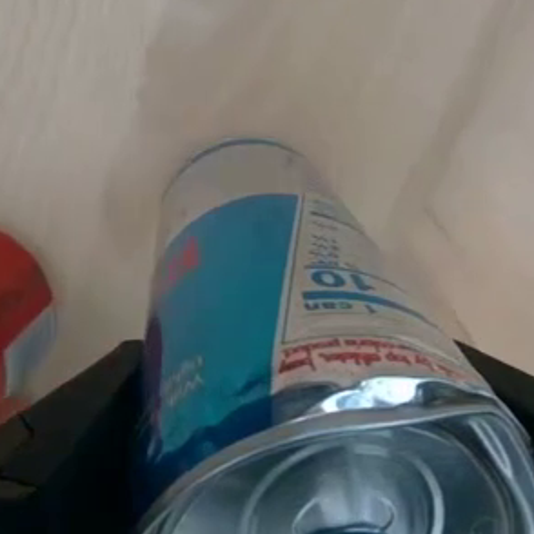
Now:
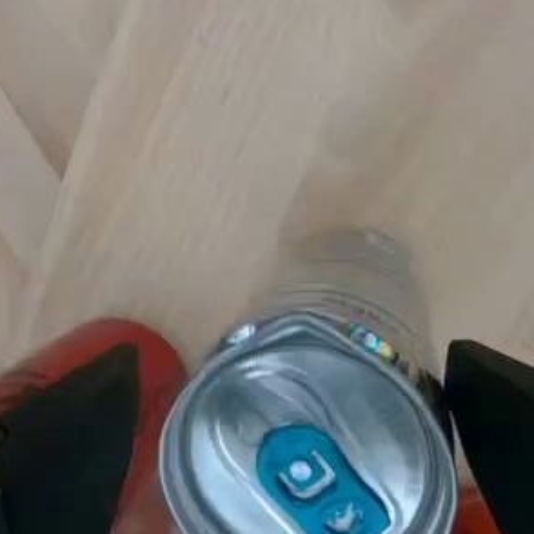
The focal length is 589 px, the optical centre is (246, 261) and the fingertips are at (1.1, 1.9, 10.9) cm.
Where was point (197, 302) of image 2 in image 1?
[46, 203]
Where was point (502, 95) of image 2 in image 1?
out of view
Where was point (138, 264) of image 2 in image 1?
out of view
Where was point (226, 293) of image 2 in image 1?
[77, 193]
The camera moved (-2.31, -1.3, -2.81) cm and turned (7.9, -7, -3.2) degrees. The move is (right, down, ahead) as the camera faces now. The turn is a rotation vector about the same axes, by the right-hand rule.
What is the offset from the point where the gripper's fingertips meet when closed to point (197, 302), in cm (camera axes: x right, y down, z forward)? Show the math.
Match in image 1: (46, 203)
Lens distortion: small
With the camera's turn undone = (46, 203) rotated by (-7.9, 7, 3.2) degrees = (125, 276)
Shift in x = 125 − 197 = -72 px
Pixels from centre = 125 − 246 = -121 px
Depth = (focal length × move right − pixels from centre × move ahead) ÷ shift = (589 × (-2.31) − (-121) × (-2.81)) ÷ (-72) = (-1360.59 − 340.01) ÷ (-72) = -1700.6 ÷ (-72) = 23.6 cm
Right of the camera = (x − centre x) × depth ÷ focal length = (197 − 246) × 23.6 ÷ 589 = -2.0 cm
Down from the camera = (y − centre y) × depth ÷ focal length = (302 − 261) × 23.6 ÷ 589 = 1.6 cm
Offset = (right, down, depth) − fingertips = (-2.0, 1.6, 23.6) − (1.1, 1.9, 10.9) = (-3.1, -0.3, 12.7) cm
Is that point where the fingertips would close? no
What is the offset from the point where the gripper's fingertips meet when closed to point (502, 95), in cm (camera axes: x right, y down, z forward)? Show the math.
Match in image 1: out of view, so can't triangulate
Depth by eye ≈ 20.7 cm
Right of the camera = (x − centre x) × depth ÷ focal length = (502 − 246) × 20.7 ÷ 589 = 9.0 cm
Down from the camera = (y − centre y) × depth ÷ focal length = (95 − 261) × 20.7 ÷ 589 = -5.8 cm
Offset = (right, down, depth) − fingertips = (9.0, -5.8, 20.7) − (1.1, 1.9, 10.9) = (7.9, -7.7, 9.8) cm
Is that point where the fingertips would close? no
